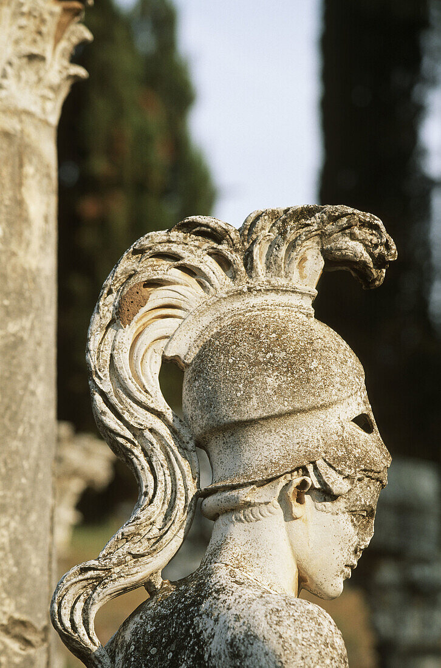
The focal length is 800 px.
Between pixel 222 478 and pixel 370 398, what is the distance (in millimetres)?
11463

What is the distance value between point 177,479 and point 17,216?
5.03ft

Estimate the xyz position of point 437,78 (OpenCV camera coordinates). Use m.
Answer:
(3.94, -4.64, 14.44)

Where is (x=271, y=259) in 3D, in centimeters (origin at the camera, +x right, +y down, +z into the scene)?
(16, -23, 246)

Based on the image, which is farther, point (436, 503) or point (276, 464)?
point (436, 503)

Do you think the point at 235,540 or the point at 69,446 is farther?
the point at 69,446

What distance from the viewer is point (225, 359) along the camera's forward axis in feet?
7.50

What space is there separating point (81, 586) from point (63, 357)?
10.6 m

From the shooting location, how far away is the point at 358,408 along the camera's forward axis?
2326mm

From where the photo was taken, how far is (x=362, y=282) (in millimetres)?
2621

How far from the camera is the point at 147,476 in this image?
2.32 meters

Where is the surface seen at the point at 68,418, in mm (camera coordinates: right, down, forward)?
(-2416, 1336, 12648)

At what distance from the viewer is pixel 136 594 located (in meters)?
10.6

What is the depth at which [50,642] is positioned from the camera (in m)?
3.23

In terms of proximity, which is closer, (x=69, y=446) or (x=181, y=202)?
(x=69, y=446)

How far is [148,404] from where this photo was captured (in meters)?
2.36

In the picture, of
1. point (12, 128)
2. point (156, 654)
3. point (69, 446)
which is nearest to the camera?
point (156, 654)

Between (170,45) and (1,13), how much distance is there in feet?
36.9

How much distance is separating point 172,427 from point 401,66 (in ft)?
45.6

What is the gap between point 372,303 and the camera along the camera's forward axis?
13.7 meters

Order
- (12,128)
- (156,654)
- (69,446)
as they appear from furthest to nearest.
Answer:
(69,446)
(12,128)
(156,654)

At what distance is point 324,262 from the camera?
2527 mm

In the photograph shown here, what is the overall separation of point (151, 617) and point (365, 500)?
2.22 feet
